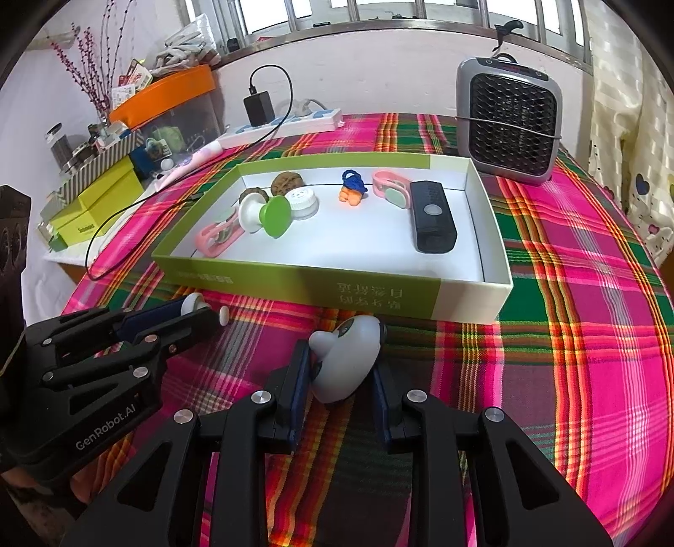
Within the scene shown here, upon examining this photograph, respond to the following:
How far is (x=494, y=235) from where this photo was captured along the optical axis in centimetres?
12.9

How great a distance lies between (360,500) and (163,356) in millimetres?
113

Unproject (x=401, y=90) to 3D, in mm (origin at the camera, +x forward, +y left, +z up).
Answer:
(429, -141, 408)

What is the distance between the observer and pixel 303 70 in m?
0.436

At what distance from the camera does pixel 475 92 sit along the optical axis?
0.559 ft

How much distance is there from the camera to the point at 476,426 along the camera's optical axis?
0.212 ft

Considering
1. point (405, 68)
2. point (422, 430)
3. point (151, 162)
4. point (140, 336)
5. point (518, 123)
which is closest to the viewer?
point (422, 430)

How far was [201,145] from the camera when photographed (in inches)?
20.12

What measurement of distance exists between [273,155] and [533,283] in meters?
0.357

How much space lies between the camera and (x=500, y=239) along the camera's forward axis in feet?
0.393

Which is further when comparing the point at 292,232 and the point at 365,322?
the point at 292,232

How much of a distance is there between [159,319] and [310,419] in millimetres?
106

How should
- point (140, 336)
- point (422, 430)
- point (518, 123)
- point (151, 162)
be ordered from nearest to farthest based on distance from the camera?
point (422, 430) < point (140, 336) < point (518, 123) < point (151, 162)

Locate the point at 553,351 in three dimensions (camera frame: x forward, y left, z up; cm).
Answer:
(10.7, -12.6, -4.0)

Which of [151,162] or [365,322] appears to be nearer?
[365,322]

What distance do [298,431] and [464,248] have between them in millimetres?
156

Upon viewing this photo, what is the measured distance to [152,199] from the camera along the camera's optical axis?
1.142 feet

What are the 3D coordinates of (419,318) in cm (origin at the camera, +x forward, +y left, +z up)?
(13.6, -4.6, -2.0)

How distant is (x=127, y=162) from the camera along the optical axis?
352 millimetres

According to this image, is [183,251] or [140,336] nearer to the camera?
[140,336]

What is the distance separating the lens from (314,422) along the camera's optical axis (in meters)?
0.112

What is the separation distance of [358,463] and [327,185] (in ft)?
0.771

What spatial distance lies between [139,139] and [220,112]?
26.5 cm
